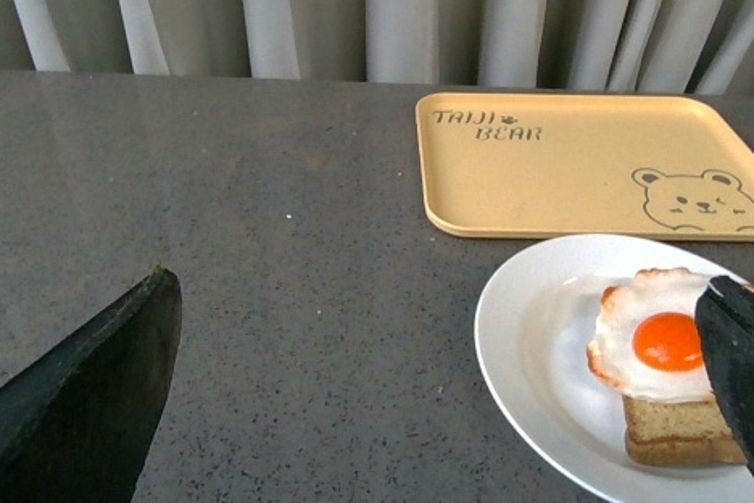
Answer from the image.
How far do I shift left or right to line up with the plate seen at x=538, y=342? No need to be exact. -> Laterally, the plate seen at x=538, y=342 lies away from the gripper tips by 9cm to the right.
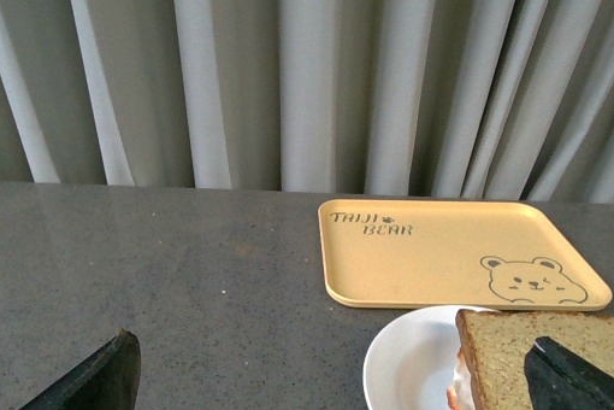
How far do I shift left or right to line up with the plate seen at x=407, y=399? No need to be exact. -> Laterally, the plate seen at x=407, y=399 lies away from the gripper tips by 9cm to the right.
